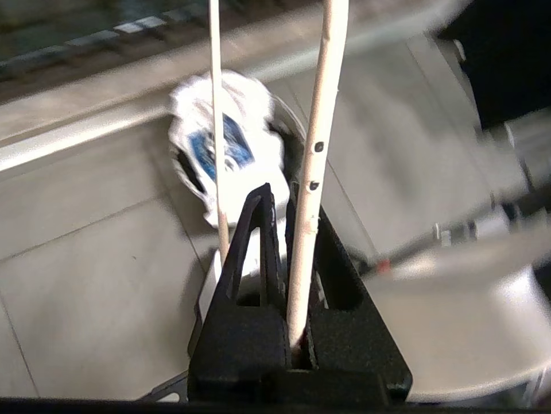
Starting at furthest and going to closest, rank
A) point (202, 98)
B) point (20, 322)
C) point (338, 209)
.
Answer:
point (338, 209) → point (20, 322) → point (202, 98)

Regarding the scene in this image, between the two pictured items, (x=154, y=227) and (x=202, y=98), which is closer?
(x=202, y=98)

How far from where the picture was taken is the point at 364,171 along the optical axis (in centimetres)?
147.6

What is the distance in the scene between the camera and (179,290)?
4.061ft

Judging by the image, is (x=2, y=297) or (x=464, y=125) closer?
(x=2, y=297)

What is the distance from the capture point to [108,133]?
1.198m

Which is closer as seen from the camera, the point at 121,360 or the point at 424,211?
the point at 121,360

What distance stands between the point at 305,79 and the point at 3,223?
3.876 feet

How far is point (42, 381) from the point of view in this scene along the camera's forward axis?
1085mm

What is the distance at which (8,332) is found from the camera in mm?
1079

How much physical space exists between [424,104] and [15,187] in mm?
1563

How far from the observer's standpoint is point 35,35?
32.88 inches

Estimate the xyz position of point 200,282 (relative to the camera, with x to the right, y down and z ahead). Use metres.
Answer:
(-0.258, 0.255, 1.260)

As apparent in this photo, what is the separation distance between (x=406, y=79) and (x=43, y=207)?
146.4cm

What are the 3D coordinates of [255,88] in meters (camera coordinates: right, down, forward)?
(-0.053, -0.302, 0.957)

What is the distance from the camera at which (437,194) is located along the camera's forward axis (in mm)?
1551

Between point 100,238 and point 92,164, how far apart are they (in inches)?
9.84

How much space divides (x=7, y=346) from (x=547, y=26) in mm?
1582

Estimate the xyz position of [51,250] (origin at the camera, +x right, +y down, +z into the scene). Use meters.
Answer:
(-0.718, 0.141, 1.146)

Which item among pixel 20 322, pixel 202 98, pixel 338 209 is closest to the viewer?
pixel 202 98

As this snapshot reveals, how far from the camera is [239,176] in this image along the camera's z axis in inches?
37.57

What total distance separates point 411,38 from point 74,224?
4.988ft

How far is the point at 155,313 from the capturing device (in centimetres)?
120.5
